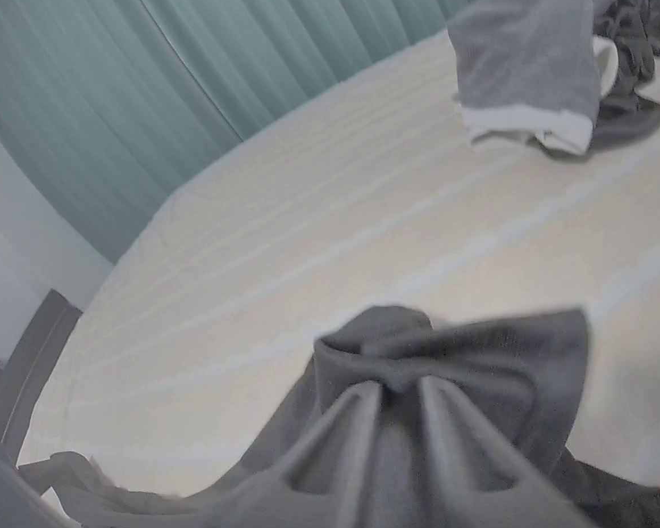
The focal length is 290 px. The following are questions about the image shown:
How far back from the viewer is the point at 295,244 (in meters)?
0.330

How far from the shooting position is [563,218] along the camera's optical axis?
0.152 m

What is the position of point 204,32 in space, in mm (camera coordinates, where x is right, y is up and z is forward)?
(-650, 1054, 1123)

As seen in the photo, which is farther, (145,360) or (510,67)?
(145,360)

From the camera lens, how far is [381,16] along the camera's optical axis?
1040 millimetres

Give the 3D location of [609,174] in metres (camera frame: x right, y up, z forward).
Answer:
(0.197, 0.060, 0.144)

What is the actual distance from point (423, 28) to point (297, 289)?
141.8cm

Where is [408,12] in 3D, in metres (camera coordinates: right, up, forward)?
(0.307, 1.129, 1.013)

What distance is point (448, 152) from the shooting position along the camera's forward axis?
27.7 cm

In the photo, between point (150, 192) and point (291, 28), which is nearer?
point (291, 28)

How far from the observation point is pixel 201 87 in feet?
4.308

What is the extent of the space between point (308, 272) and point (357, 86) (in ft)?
2.347

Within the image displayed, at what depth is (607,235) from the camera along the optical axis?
0.414ft

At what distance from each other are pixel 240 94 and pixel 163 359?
4.594ft

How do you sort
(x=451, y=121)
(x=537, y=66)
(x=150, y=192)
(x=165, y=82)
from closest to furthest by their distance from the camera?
(x=537, y=66) < (x=451, y=121) < (x=165, y=82) < (x=150, y=192)

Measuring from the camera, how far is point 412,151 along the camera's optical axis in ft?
1.051

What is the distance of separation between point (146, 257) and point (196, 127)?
1022 millimetres

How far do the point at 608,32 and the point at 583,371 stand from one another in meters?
0.322

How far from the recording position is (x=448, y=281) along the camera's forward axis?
0.600 ft

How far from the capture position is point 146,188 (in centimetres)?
174.4

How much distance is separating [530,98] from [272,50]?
1385mm

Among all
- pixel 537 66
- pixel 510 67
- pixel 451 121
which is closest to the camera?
pixel 537 66

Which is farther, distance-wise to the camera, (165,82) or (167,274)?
(165,82)
